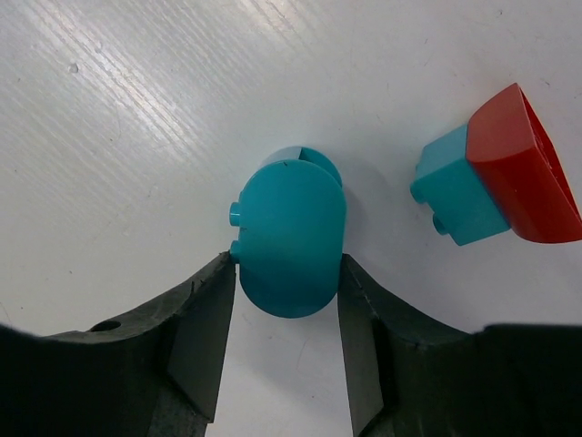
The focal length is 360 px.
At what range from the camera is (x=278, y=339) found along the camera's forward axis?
0.182 m

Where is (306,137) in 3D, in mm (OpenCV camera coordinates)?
(3, -32, 148)

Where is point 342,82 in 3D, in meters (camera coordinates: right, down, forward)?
(0.017, -0.053, 0.140)

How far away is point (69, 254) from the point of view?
0.171 m

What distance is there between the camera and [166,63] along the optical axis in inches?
5.54

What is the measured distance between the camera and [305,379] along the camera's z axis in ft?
0.623

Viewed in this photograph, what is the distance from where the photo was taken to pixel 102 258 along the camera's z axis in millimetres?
171

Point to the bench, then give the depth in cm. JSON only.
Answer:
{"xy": [137, 119], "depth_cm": 14.9}

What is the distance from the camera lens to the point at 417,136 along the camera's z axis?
0.146 meters

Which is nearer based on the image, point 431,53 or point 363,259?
point 431,53

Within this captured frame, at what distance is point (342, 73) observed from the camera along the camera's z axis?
0.139m

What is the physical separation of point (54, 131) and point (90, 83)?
0.091ft

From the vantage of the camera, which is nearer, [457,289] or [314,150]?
[314,150]

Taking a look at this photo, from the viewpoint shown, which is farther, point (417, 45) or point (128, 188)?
point (128, 188)

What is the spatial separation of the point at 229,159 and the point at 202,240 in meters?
0.041

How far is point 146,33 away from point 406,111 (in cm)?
10.7

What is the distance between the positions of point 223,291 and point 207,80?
8.3cm

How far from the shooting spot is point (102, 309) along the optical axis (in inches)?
7.12
